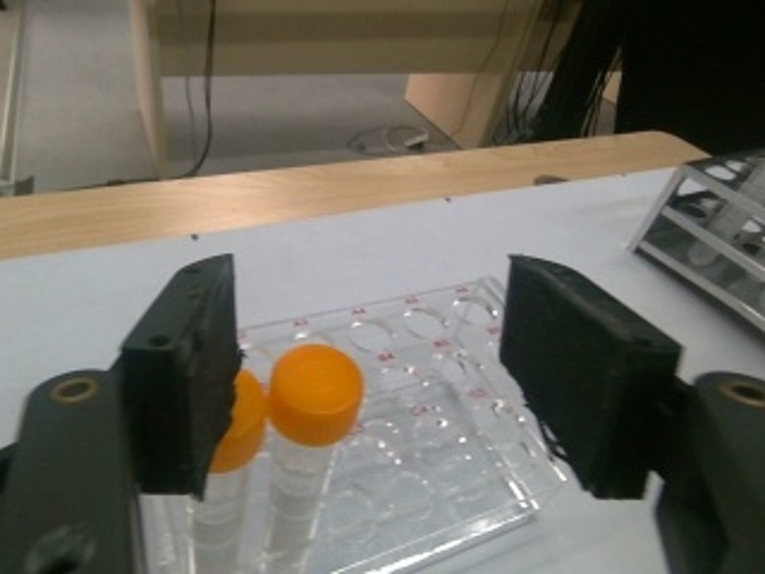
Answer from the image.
Is the orange cap at 316,386 small enough across to fit a 3 cm opening?

Yes.

